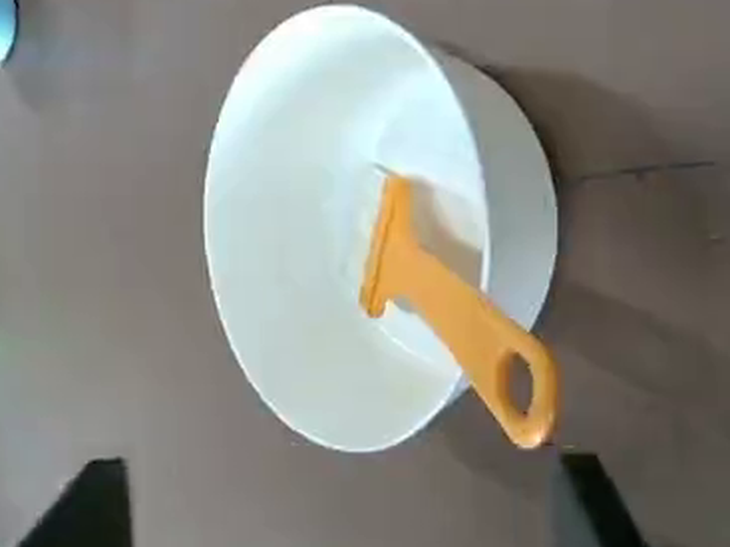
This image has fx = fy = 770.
Question: tcp to the orange-handled brush along the approach axis, how far
Answer: 2.6 cm

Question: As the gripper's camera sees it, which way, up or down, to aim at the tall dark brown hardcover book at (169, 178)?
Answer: can't see any tall dark brown hardcover book

Question: is there a small white bowl here
Return a boolean.
Answer: true

